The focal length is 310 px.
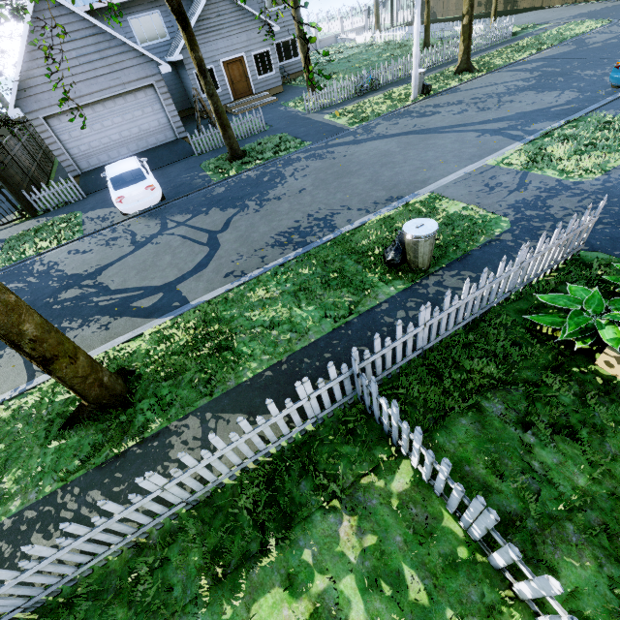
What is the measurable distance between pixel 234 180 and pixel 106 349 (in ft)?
28.0

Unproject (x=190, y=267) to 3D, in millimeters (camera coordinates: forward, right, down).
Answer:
(8641, -3335, -1175)

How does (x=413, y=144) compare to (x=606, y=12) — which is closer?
(x=413, y=144)

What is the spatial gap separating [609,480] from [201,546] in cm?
480

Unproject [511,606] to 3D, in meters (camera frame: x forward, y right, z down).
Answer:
(2.94, 1.91, 2.81)

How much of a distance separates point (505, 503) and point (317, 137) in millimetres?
15063

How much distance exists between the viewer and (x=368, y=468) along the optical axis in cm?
400

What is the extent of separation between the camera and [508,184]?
8.34 meters

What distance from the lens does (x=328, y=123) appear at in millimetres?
15320

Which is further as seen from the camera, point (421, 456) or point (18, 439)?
point (18, 439)

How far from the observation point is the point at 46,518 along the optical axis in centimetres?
445

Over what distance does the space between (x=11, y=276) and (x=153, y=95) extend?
34.9 ft

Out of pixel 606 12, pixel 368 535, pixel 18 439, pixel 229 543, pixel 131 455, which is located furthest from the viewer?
pixel 606 12

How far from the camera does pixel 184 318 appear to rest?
6.99 metres

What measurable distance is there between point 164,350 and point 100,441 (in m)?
1.93

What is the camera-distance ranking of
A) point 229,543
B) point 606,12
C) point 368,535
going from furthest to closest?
point 606,12 → point 229,543 → point 368,535

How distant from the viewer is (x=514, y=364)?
183 inches

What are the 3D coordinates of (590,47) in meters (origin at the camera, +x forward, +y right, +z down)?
(16.02, 14.49, -13.54)

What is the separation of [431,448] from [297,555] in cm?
205

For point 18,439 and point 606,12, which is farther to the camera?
point 606,12

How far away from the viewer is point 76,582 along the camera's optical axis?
3.84 m

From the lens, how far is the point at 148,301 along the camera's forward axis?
25.9ft

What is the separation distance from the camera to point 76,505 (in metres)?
4.51
